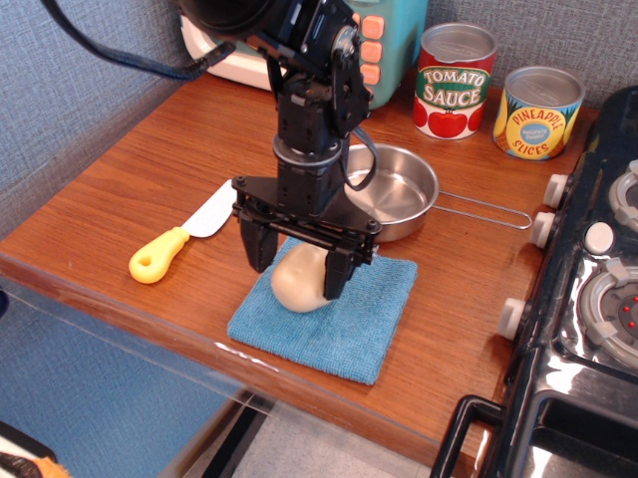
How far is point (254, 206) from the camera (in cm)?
39.3
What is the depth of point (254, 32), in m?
0.23
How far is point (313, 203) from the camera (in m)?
0.36
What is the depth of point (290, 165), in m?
0.34
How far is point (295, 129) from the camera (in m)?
0.33
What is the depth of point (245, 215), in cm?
39.1
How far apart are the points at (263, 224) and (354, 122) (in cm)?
10.0
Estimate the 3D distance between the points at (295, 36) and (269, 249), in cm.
18.5
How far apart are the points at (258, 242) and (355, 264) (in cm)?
7.0
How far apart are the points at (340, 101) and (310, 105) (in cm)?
1.7
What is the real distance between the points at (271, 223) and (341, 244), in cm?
5.0
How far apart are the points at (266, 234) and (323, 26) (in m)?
0.17
